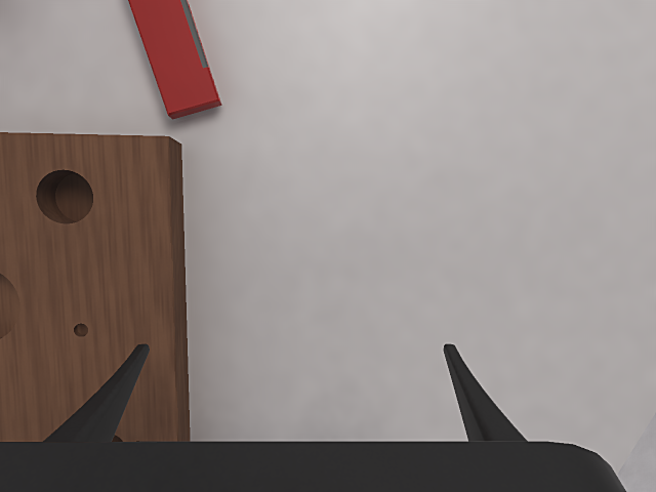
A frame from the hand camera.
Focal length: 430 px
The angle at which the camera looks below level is 81°.
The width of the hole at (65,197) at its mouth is 2.3 cm.
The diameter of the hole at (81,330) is 0.6 cm.
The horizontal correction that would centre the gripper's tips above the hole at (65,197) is 10.8 cm.
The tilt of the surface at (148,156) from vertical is 90°.
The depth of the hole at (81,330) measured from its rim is 0.3 cm.
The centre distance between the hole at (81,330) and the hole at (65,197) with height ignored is 5.8 cm.
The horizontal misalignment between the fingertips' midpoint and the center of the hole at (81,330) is 9.2 cm.
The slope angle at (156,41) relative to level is 0°.
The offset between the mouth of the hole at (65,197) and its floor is 1.6 cm.
